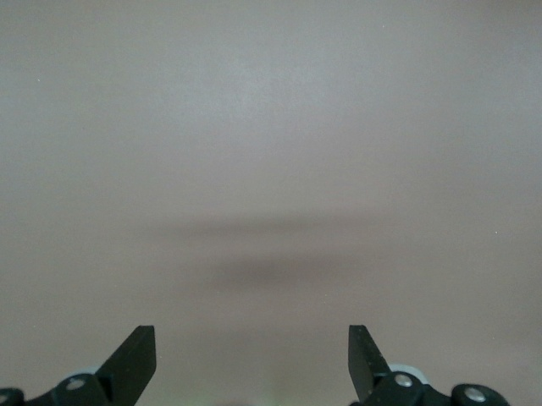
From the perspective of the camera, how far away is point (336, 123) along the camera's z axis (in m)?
0.56

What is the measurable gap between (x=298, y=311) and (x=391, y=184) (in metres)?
0.29

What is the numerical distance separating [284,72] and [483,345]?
653 mm

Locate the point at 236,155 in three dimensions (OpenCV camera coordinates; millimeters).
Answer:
(-63, -89, 565)

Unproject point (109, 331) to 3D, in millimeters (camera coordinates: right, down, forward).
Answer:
(-313, 238, 623)

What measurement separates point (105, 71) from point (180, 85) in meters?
0.12

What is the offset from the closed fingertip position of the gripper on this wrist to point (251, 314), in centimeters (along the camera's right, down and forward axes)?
(-3.3, 14.3, 46.0)

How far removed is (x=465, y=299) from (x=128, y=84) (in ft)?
2.38

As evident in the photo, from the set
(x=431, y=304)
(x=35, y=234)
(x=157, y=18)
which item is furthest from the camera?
(x=431, y=304)

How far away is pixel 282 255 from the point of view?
1.980ft

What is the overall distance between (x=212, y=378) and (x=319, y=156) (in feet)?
1.58

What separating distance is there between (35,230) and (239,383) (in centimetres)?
47.8

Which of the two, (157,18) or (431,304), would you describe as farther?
(431,304)

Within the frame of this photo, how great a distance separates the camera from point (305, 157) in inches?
22.43

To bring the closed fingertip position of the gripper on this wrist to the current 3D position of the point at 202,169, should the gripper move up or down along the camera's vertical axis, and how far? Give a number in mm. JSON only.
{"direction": "up", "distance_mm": 127}

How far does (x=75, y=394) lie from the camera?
9.9cm

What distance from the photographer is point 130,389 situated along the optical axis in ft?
0.41

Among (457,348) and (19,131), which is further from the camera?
(457,348)

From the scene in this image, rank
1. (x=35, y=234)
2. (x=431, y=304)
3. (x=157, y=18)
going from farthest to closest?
(x=431, y=304), (x=35, y=234), (x=157, y=18)

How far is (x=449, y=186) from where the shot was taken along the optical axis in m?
0.59

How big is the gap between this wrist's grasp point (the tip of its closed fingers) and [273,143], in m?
0.43

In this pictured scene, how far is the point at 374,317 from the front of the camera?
63.3 cm

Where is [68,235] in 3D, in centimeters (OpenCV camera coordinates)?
(-36.8, 5.2, 58.4)

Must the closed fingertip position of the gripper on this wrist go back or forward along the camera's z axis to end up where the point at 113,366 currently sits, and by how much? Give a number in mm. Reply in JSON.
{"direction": "back", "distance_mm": 49}

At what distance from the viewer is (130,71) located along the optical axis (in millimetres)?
533

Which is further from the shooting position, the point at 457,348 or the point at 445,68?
the point at 457,348

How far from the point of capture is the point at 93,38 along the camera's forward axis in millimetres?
522
